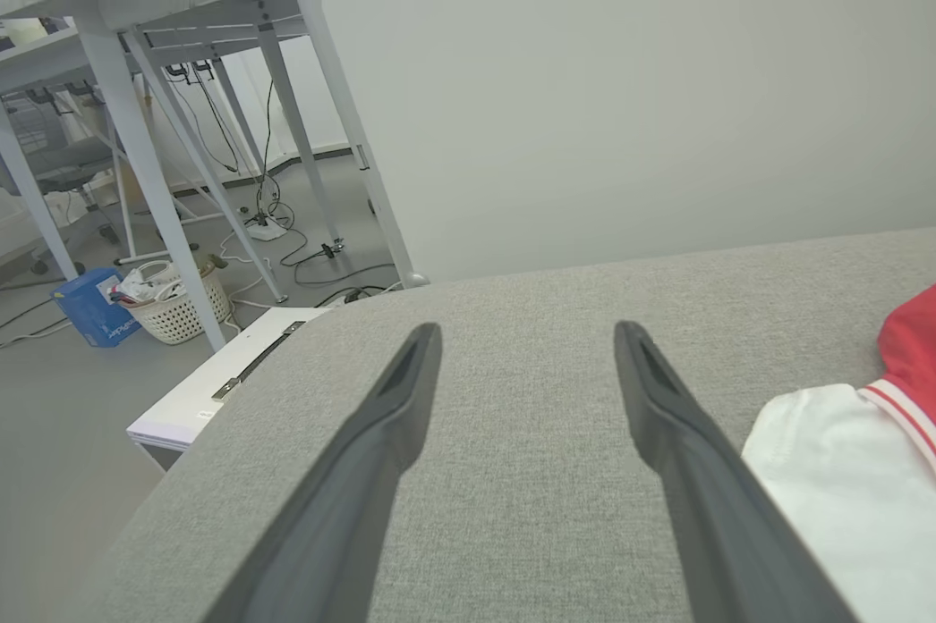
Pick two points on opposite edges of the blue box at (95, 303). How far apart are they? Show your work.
Physical size ≈ 22.0 cm
Edges: (80, 275), (118, 343)
Size in the image = sqrt((118 - 80)^2 + (343 - 275)^2) = 78 px
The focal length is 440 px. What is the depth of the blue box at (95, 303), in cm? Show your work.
Depth = focal length * physical size / size in the image = 440 * 22.0 / 78 = 124.1 cm
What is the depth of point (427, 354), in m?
0.093
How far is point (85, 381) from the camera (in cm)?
115.5
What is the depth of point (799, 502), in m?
0.184
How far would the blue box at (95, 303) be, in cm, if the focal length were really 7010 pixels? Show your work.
Depth = focal length * physical size / size in the image = 7010 * 22.0 / 78 = 1977.2 cm
